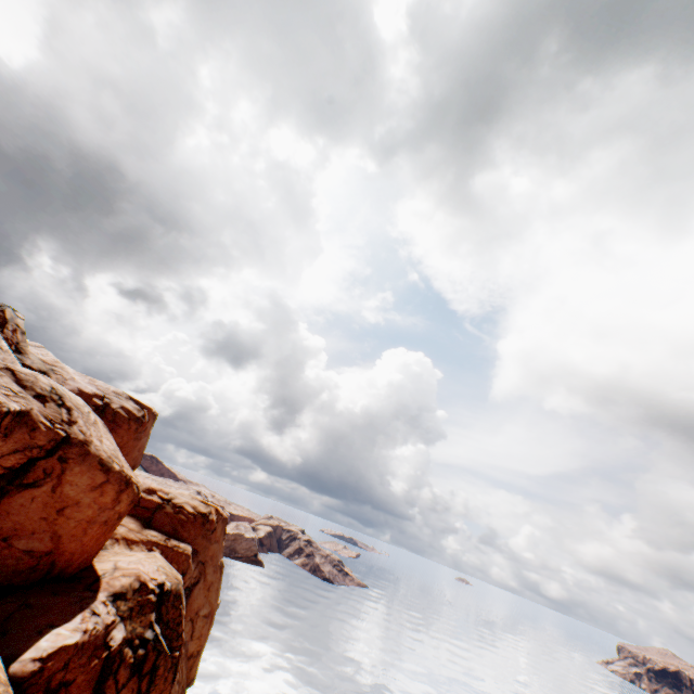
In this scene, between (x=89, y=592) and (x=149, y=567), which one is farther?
(x=149, y=567)

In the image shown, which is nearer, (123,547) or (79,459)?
(79,459)

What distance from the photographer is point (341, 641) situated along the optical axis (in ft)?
246

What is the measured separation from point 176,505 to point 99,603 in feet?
74.2

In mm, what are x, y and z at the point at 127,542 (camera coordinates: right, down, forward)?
(-23533, 20976, 37188)

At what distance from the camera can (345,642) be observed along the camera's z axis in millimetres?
75375

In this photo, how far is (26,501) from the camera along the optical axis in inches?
933

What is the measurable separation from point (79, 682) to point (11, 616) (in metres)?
5.90

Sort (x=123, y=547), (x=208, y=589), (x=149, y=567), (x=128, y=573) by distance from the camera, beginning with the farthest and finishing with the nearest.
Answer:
1. (x=208, y=589)
2. (x=123, y=547)
3. (x=149, y=567)
4. (x=128, y=573)

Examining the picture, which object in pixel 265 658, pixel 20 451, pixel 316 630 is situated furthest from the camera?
pixel 316 630

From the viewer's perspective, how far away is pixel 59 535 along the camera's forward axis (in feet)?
81.7

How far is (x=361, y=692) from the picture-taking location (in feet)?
187

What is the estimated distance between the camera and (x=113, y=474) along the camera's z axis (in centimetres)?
2831

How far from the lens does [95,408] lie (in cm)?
3303

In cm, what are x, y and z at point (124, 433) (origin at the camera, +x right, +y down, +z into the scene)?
(-2252, 871, 3506)

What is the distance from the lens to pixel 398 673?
6938 cm

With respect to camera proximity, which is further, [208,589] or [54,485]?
[208,589]

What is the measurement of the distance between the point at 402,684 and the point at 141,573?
6531 cm

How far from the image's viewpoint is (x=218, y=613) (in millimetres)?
66688

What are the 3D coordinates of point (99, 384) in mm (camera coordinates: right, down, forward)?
(-25862, 3905, 36219)

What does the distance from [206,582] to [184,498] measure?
11156 millimetres

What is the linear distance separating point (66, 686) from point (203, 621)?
29659mm

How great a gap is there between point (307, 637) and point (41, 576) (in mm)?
64910
